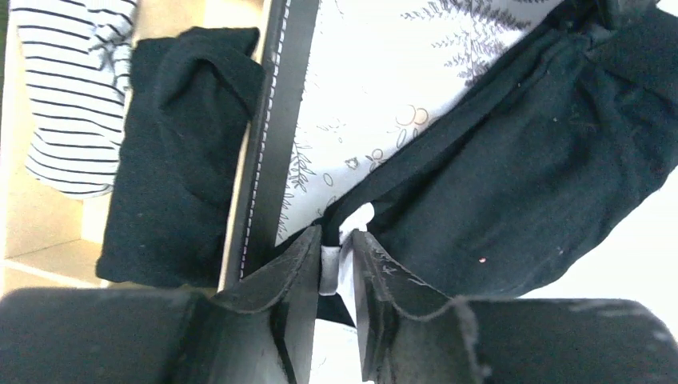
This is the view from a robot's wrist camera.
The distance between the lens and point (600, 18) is 14.1 centimetres.
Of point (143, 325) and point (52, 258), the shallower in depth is point (143, 325).
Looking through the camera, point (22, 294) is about 3.4 centimetres away.
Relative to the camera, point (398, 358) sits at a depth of 5.5 centimetres.
